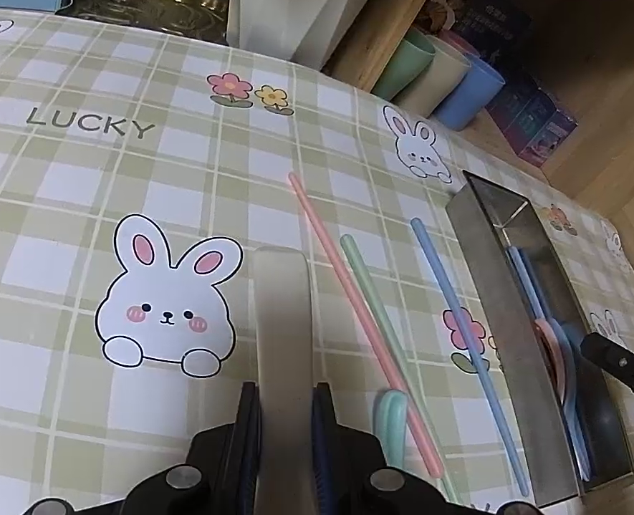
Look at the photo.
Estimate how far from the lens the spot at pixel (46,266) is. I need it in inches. approximately 7.5 in
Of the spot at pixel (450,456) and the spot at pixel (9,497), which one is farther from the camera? the spot at pixel (450,456)
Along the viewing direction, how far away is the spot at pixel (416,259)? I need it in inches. approximately 12.8 in
